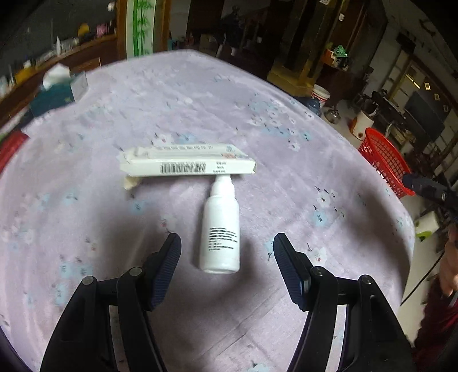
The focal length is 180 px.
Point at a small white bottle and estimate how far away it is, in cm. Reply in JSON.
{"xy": [220, 242], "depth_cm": 11.9}
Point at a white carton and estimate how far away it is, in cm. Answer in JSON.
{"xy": [201, 158], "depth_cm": 14.5}
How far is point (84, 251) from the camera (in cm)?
11.1
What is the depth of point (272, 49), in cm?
206.5
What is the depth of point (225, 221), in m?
0.129
